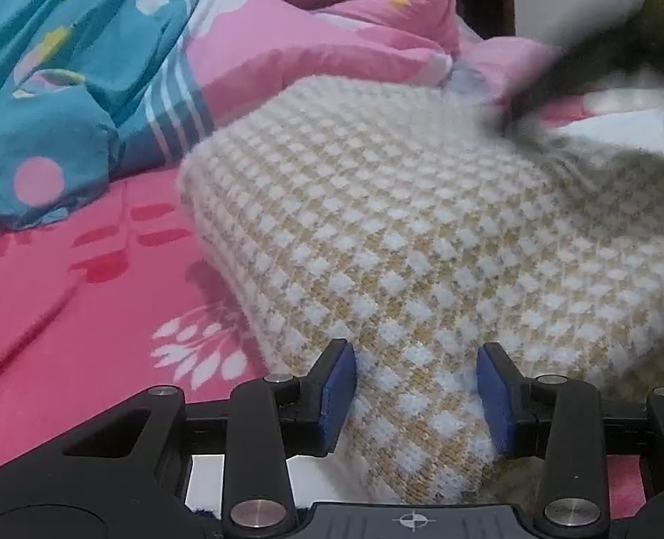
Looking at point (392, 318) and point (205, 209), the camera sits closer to point (392, 318).
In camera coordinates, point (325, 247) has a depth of 176 mm.
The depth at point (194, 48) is 670 mm.
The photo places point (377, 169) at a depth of 204 mm.
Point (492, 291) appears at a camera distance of 160 mm.
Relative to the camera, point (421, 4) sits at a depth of 858 mm.
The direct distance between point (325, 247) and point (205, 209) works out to 97 mm.
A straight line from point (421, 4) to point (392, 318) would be 868 mm long.
